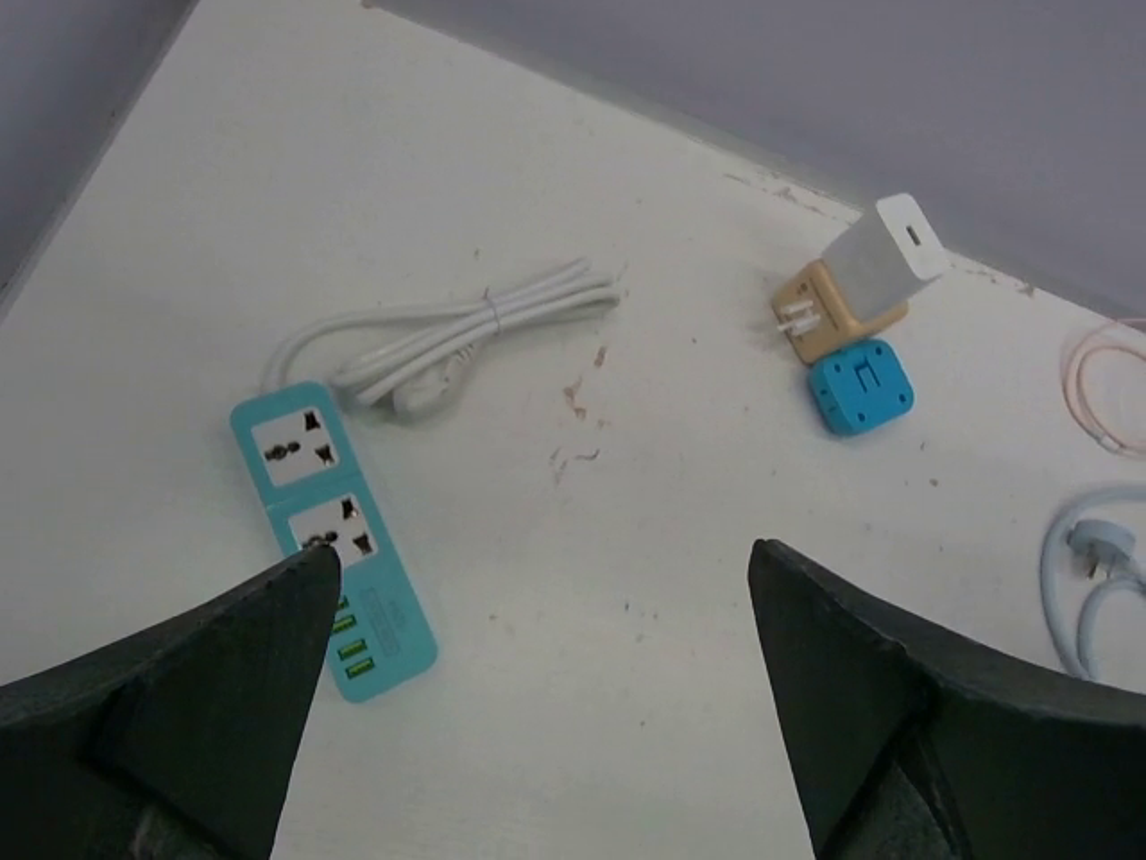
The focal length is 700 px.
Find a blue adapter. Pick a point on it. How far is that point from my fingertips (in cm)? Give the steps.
Where the fingertips would meet: at (545, 551), depth: about 14.8 cm
Blue adapter: at (860, 384), depth: about 46.4 cm
Forward = object depth - fingertip depth = 46.4 - 14.8 = 31.6 cm
Right of the fingertips: about 19.2 cm
Down from the fingertips: about -5.9 cm
Straight-line distance = sqrt(forward^2 + right^2 + down^2) = sqrt(31.6^2 + 19.2^2 + (-5.9)^2) = 37.4 cm
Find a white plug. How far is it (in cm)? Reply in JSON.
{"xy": [890, 257], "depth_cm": 39.8}
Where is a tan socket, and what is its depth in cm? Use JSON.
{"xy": [817, 305], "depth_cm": 45.5}
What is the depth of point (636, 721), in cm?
38.3
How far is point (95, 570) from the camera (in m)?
0.332
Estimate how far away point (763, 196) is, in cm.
52.6
